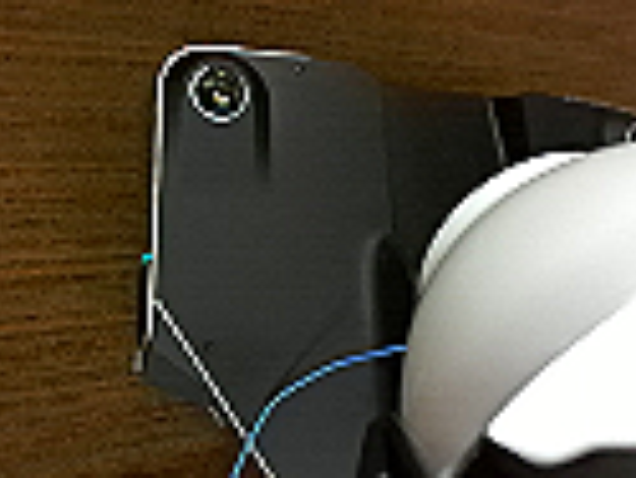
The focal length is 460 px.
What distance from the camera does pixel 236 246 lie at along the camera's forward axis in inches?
16.62

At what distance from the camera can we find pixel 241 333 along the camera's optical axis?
40.5cm

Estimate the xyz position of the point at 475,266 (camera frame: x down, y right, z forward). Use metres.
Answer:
(0.010, 0.055, 0.157)

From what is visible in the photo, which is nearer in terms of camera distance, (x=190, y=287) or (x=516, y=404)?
(x=516, y=404)

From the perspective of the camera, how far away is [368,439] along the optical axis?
15.2 centimetres

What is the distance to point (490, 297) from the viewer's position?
145mm

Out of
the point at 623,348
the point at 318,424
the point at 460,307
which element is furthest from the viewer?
the point at 318,424

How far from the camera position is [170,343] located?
397 mm

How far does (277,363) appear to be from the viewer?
406 millimetres

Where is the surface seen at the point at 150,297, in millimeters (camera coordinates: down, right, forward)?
(50, -142, 399)

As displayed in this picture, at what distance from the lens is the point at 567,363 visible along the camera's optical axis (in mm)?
112

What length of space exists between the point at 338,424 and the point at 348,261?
147mm

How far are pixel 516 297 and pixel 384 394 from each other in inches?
12.07

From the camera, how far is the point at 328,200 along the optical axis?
454mm

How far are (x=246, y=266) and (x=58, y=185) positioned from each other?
261 mm

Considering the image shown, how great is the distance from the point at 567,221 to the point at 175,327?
33.1 cm

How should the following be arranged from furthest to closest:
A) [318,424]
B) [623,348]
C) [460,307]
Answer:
1. [318,424]
2. [460,307]
3. [623,348]

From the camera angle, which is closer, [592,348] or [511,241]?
[592,348]

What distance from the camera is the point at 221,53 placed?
1.498ft

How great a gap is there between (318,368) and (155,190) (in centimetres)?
20.5

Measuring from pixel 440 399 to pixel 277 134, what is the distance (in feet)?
1.184

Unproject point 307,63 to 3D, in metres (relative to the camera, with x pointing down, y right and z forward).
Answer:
(-0.184, -0.010, 0.484)

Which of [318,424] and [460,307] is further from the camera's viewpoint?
[318,424]
